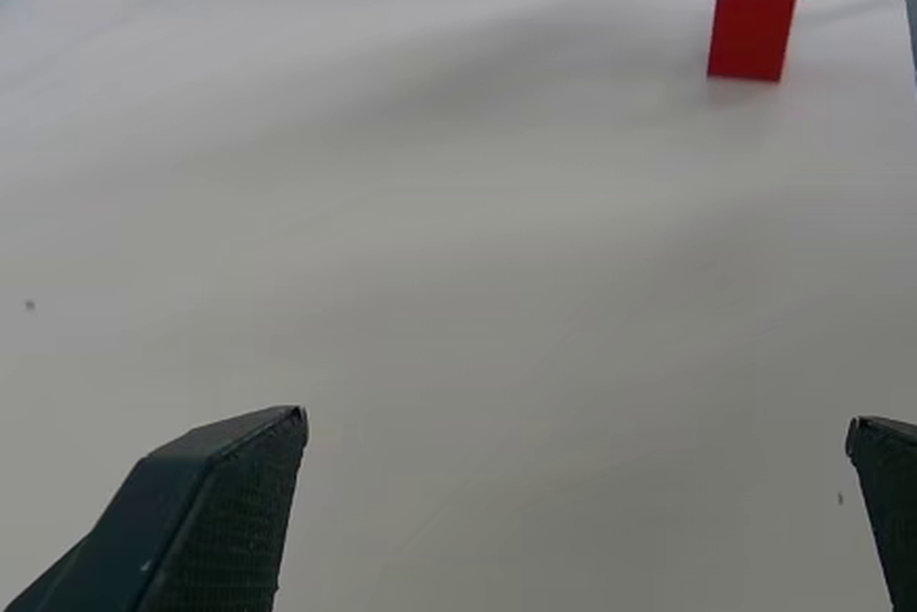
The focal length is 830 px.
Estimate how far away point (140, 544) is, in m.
0.07
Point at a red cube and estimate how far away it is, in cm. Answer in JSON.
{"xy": [755, 17], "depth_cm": 32.6}
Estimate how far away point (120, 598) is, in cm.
6.1
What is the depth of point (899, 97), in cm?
33.1
